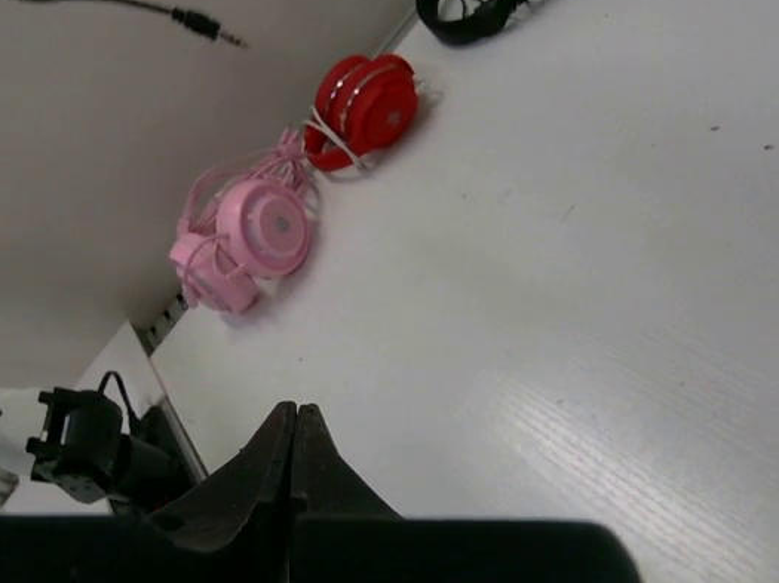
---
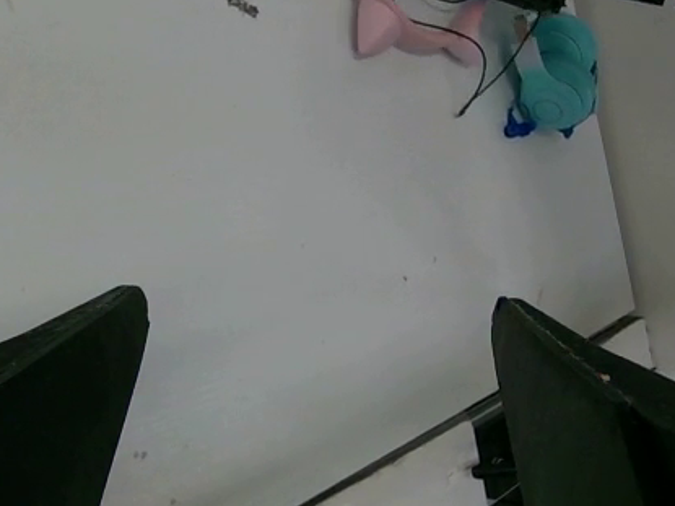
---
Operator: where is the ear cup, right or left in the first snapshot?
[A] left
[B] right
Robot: [A] left
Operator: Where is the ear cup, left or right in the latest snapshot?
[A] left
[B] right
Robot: [B] right
